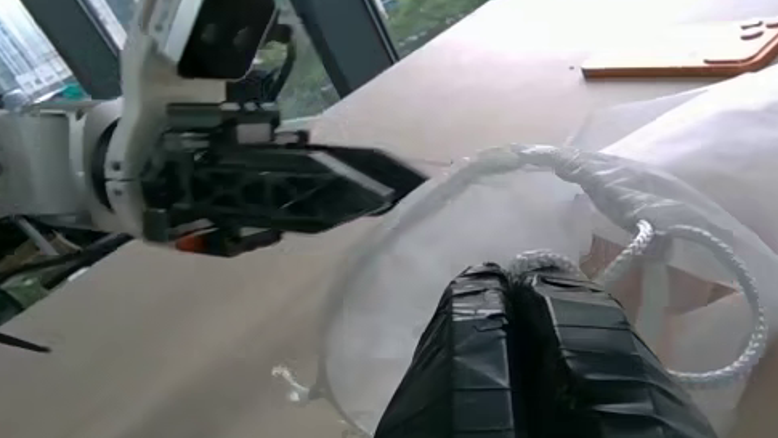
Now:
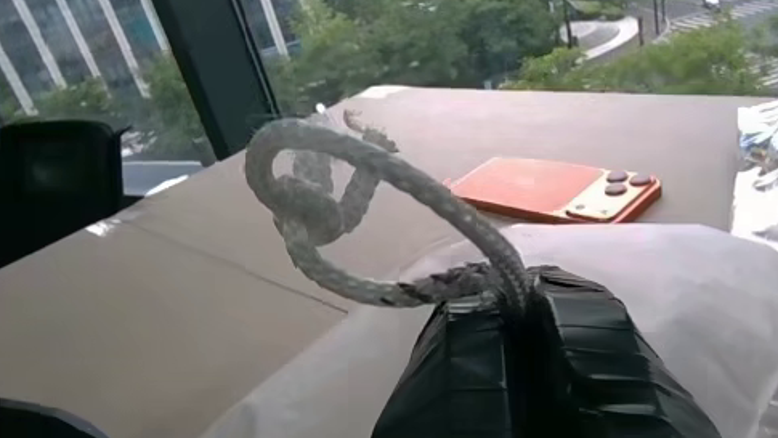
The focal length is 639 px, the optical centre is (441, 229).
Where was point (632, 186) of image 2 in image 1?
[769, 28]
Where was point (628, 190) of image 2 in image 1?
[764, 32]
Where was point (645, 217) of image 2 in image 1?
out of view
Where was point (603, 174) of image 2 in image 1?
[736, 24]
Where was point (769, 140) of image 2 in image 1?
out of view
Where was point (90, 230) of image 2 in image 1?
hidden
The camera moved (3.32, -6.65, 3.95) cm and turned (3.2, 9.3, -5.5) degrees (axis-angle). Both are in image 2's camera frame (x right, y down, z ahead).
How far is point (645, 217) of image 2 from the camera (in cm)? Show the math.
Same point in image 1: out of view, so can't triangulate
Estimated depth: about 41.9 cm
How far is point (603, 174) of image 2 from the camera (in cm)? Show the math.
Same point in image 1: (736, 24)
Lens distortion: small
With the camera's turn undone = (736, 24) rotated by (-3.2, -9.3, 5.5) degrees = (630, 96)
Shift in y = 96 - 174 = -78 px
Pixels from centre = 96 - 229 = -133 px
Depth = (focal length * move down - pixels from centre * move ahead) / shift = (639 * (-6.65) - (-133) * 3.95) / (-78) = (-4249.35 - (-525.35)) / (-78) = -3724 / (-78) = 47.7 cm
